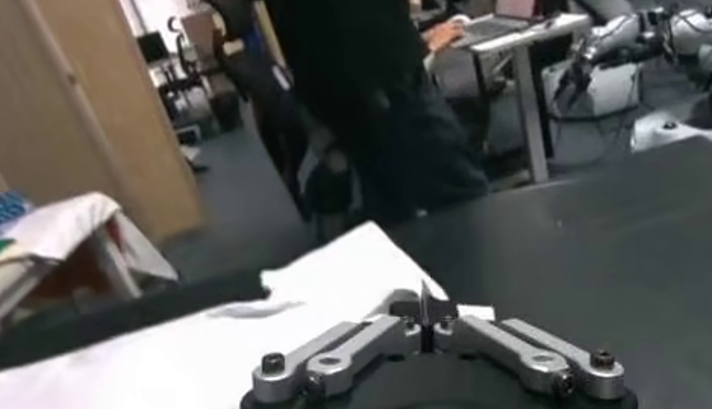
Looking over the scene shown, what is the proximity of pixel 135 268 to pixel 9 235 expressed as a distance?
357mm

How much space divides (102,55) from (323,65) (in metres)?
1.726

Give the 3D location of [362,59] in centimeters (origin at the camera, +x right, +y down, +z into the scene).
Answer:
(1.7, -31.9, 109.3)

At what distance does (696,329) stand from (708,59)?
5.429ft

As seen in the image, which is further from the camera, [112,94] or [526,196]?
[112,94]

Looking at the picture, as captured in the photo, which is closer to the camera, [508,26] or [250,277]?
[250,277]

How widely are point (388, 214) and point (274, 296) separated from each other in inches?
30.65

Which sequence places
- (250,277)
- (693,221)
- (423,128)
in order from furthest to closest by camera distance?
(423,128), (250,277), (693,221)

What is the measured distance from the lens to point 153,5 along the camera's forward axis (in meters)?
4.965

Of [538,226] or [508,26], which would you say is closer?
[538,226]

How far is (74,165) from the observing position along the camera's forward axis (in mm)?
2269

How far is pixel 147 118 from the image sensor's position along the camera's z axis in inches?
100.94

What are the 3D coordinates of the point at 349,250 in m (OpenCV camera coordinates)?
(-0.007, 0.054, 0.599)

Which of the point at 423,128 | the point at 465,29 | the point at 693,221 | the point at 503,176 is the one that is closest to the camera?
the point at 693,221

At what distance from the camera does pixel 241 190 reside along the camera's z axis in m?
3.095

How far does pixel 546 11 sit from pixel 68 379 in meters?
1.574

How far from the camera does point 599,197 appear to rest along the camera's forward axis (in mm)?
556

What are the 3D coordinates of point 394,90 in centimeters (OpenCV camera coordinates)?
(9.1, -26.4, 114.4)

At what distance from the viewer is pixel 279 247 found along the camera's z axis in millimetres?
2307

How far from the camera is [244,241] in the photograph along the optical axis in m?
2.458

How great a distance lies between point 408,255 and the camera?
57.4cm

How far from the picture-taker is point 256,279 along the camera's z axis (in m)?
0.623

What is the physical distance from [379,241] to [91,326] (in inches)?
14.65
